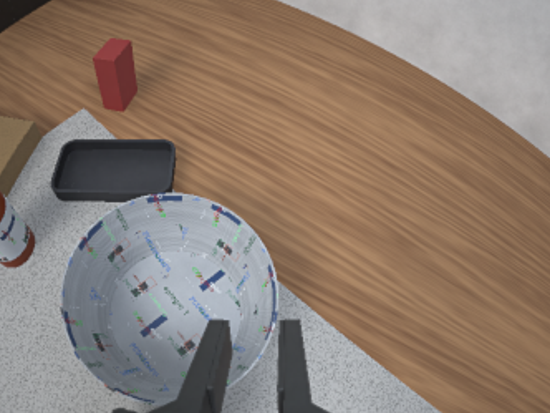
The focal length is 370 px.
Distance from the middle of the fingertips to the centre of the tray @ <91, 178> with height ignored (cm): 22 cm
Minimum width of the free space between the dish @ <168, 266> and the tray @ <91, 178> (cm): 4 cm
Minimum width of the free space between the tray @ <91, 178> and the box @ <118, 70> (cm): 5 cm
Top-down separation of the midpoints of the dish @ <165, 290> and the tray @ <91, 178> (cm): 15 cm
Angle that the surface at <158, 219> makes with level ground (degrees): 71°
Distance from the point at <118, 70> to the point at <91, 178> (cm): 11 cm
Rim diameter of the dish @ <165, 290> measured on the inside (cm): 15 cm
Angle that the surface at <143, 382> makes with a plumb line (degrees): 21°
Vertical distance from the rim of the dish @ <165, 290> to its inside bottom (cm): 6 cm
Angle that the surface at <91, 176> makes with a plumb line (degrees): 90°
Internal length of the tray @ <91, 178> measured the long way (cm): 11 cm
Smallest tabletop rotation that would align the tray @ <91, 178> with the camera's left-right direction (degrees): 3°
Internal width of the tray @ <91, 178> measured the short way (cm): 6 cm
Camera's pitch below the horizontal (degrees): 58°
